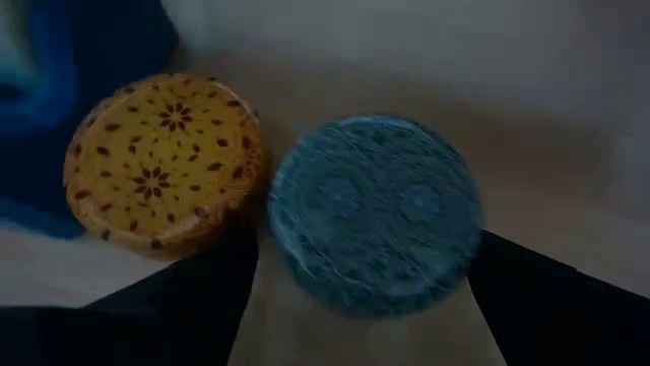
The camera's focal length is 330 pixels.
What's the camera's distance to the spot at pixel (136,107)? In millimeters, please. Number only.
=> 108
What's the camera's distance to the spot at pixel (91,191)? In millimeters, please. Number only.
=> 98
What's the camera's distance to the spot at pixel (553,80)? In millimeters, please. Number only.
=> 166
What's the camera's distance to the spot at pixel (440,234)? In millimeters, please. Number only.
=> 90
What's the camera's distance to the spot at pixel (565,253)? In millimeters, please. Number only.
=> 134
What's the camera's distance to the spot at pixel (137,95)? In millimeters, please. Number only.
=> 109
